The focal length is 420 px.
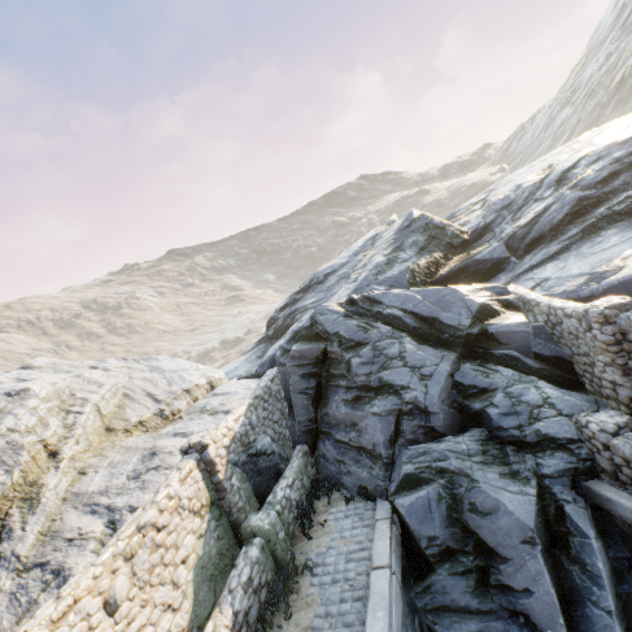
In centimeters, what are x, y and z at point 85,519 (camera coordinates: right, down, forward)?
(-534, 472, 924)

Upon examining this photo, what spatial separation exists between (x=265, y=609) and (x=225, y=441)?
363 centimetres

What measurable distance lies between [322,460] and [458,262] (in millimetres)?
9868

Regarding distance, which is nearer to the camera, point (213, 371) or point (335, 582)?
point (335, 582)

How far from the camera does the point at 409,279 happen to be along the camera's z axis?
630 inches

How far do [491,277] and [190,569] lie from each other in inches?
563

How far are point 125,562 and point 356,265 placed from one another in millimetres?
14891

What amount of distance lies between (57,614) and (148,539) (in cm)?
183

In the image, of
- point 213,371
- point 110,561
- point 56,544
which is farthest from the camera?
point 213,371

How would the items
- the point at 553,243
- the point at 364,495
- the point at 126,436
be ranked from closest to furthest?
1. the point at 364,495
2. the point at 126,436
3. the point at 553,243

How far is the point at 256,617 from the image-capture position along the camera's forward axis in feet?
24.6

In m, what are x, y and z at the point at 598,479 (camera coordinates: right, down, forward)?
(5.52, 3.22, 8.28)

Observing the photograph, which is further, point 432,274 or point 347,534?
point 432,274

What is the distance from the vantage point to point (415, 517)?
8.45 metres

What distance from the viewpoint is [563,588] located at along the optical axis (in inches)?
306

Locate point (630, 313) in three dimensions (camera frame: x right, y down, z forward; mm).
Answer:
(5623, -26, 7701)

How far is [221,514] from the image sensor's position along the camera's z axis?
351 inches

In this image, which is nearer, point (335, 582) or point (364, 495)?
point (335, 582)

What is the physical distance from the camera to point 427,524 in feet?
27.7

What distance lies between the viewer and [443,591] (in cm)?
820

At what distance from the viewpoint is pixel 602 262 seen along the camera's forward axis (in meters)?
12.7

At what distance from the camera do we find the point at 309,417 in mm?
12612

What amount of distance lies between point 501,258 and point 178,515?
47.7 feet
